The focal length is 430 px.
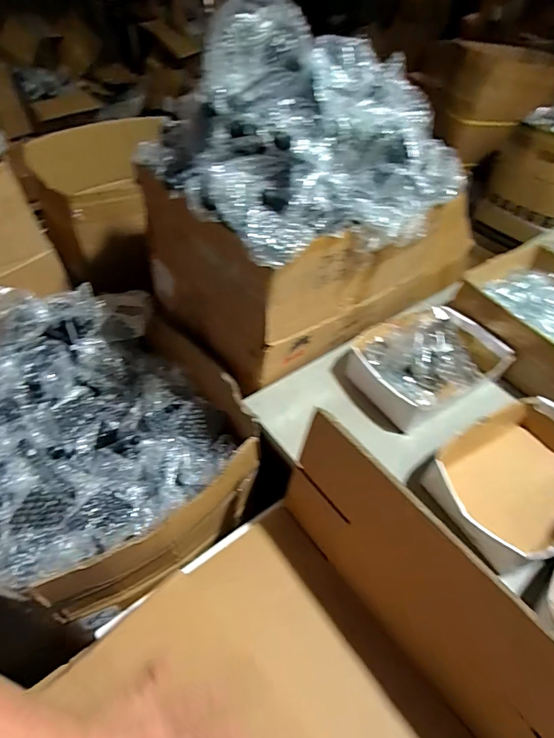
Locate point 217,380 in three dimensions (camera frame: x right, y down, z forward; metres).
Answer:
(-0.115, 0.022, 0.829)

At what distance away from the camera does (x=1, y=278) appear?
2.741ft

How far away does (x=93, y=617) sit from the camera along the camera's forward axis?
0.679 meters

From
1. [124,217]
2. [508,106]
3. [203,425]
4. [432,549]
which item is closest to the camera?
[432,549]

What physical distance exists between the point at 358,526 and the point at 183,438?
35.4cm

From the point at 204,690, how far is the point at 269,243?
497mm

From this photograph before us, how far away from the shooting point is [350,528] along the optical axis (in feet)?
2.238

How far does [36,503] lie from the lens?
0.715 meters

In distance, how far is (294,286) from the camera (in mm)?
647

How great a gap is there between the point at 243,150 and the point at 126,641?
0.630 metres

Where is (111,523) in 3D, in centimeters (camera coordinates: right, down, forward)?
(-26.4, 24.8, 69.2)

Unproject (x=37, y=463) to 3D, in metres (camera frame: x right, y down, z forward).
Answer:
(-0.421, 0.167, 0.762)

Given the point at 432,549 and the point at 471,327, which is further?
the point at 471,327

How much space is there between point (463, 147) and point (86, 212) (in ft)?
6.108

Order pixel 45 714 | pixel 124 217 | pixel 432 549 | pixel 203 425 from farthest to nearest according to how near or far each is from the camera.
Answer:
pixel 124 217
pixel 203 425
pixel 432 549
pixel 45 714

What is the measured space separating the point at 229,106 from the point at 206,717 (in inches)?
27.81

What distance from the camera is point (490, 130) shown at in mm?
1974

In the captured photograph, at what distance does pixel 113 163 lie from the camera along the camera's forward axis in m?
1.202

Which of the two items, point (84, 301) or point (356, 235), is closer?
point (356, 235)

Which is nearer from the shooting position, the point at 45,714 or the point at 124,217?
the point at 45,714

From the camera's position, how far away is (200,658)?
1.484 feet

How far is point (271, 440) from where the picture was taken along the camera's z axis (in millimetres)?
689

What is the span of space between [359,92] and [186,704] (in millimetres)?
778
